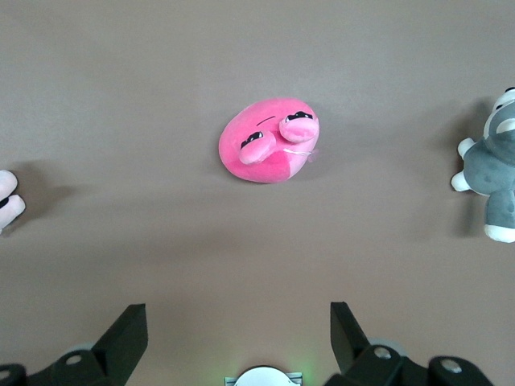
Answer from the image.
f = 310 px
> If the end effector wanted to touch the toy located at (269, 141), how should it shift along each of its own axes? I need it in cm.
right by 2.8 / up by 10.3 / forward by 31.1
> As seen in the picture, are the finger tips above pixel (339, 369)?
yes
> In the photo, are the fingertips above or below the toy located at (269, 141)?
below
